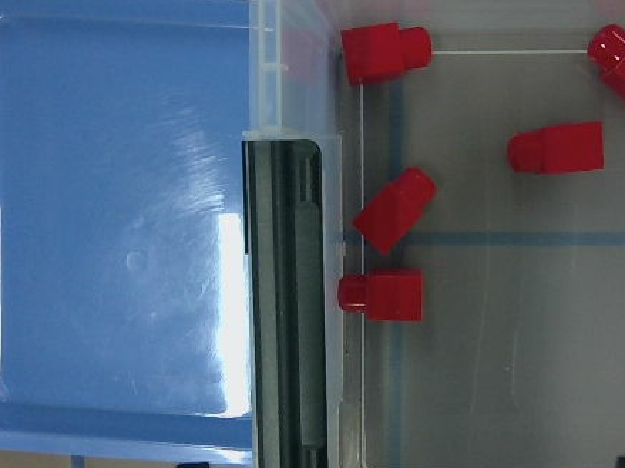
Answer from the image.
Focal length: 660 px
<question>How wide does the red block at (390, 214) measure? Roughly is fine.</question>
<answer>30 millimetres</answer>
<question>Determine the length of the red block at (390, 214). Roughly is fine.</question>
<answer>57 millimetres</answer>
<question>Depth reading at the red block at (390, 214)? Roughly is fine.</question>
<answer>427 millimetres</answer>
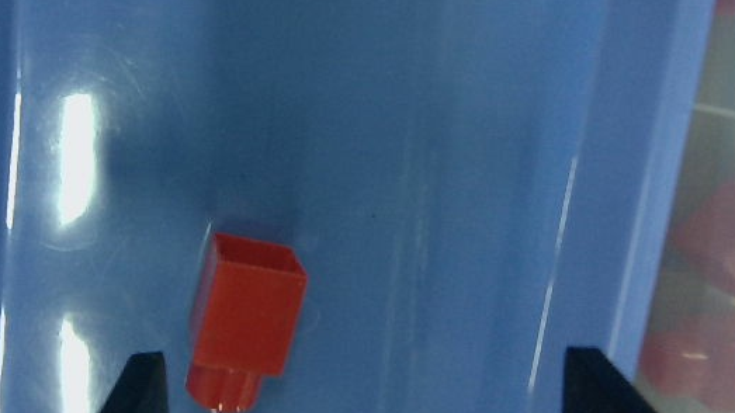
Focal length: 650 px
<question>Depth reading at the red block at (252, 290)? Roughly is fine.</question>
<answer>212 millimetres</answer>
